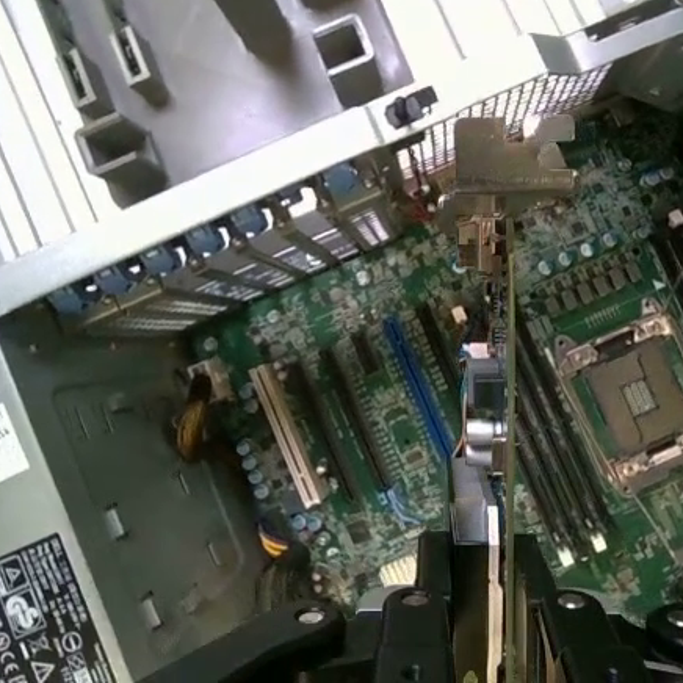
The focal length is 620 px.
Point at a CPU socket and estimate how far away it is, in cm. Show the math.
Pixel: (635, 384)
Edges: (611, 333), (673, 469)
Size in the image = √((673 − 611)² + (469 − 333)²) = 149 px
Real size ≈ 8.4 cm
Depth = focal length × real size ÷ size in the image = 620 × 8.4 ÷ 149 = 35.0 cm
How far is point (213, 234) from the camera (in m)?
0.25
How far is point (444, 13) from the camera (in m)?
0.40
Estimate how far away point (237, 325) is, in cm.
37.2
